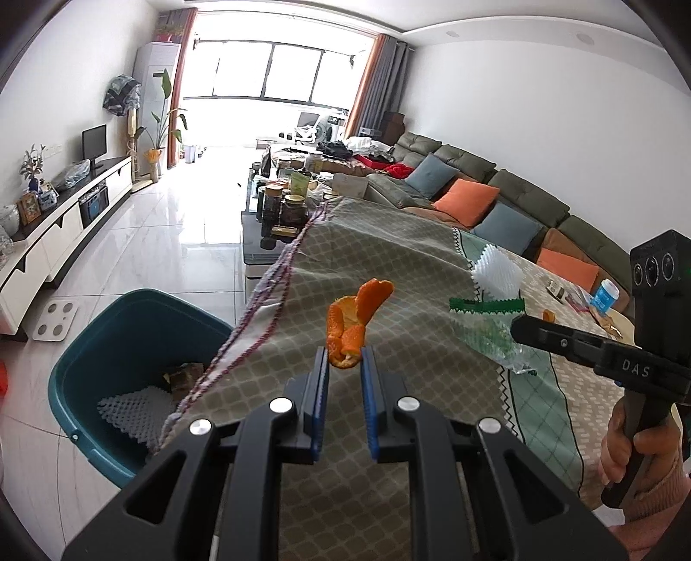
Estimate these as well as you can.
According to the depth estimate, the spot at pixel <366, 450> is 13.1 centimeters from the camera.
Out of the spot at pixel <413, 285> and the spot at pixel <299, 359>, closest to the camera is the spot at pixel <299, 359>.
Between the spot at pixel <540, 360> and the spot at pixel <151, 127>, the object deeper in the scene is the spot at pixel <151, 127>.
